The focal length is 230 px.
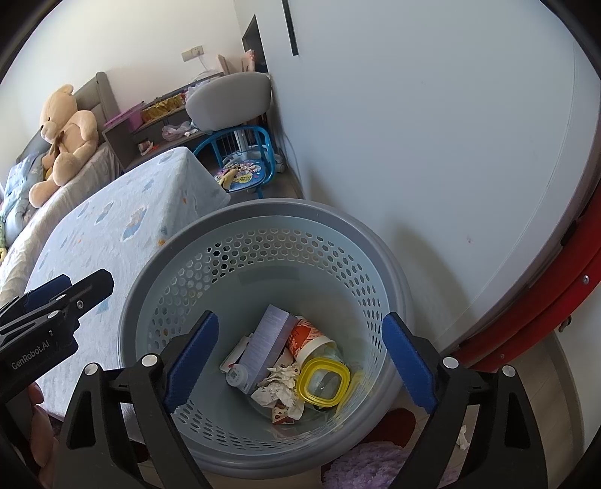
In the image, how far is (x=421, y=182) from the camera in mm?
201

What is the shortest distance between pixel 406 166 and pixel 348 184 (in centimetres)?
19.6

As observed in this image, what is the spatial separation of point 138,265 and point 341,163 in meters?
0.38

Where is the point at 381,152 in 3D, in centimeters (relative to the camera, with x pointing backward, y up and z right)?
(-25.6, 12.3, 9.9)

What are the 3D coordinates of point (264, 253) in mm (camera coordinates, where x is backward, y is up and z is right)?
(-297, -2, -48)

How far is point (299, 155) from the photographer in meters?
0.74

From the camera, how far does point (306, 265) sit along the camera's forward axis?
298 millimetres

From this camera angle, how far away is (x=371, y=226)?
367 mm

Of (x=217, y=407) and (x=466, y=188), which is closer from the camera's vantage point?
(x=466, y=188)

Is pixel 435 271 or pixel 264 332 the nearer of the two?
pixel 435 271

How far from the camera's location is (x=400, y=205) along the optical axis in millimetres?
256

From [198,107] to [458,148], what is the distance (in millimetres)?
926

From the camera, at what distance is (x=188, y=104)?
2.312 feet

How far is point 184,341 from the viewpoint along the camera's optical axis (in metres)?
0.08

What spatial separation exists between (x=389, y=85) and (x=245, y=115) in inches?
32.63

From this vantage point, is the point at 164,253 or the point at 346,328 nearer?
the point at 164,253

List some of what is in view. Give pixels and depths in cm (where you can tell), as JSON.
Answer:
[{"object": "small crumpled tissue", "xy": [462, 440]}, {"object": "crumpled paper", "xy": [279, 383], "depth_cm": 29.8}, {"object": "yellow-rimmed container", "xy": [323, 381], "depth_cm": 29.0}, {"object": "purple rug", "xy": [376, 462]}, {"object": "orange paper cup", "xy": [310, 336], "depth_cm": 33.6}, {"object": "grey perforated basket", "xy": [263, 210], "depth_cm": 25.7}]

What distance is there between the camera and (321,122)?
16.63 inches
